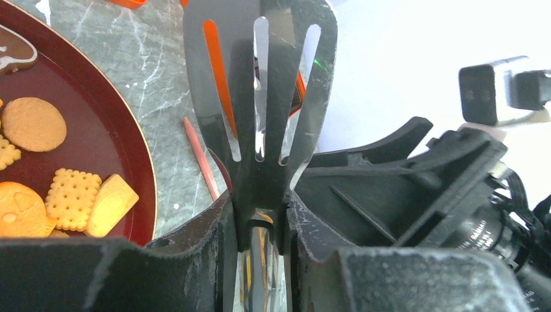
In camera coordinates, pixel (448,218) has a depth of 6 in.
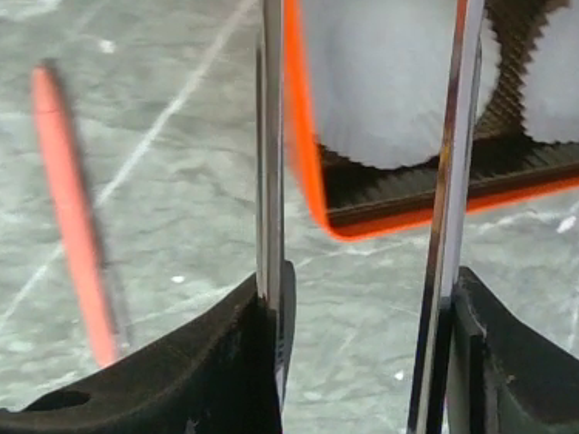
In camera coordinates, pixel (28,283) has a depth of 12 in.
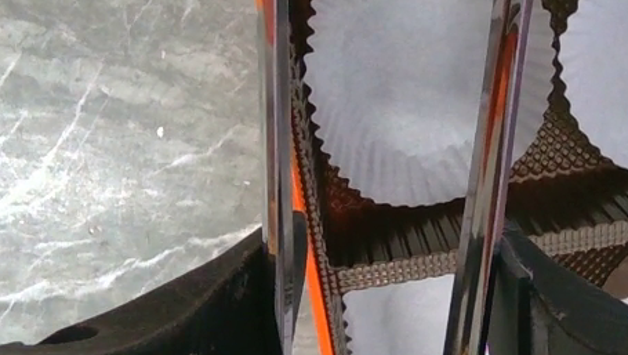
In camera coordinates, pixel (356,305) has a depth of 9 in.
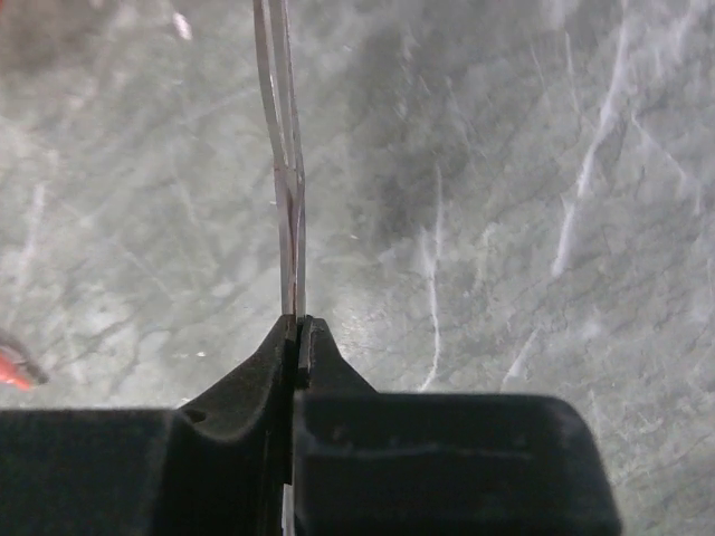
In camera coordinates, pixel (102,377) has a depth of 8 in.
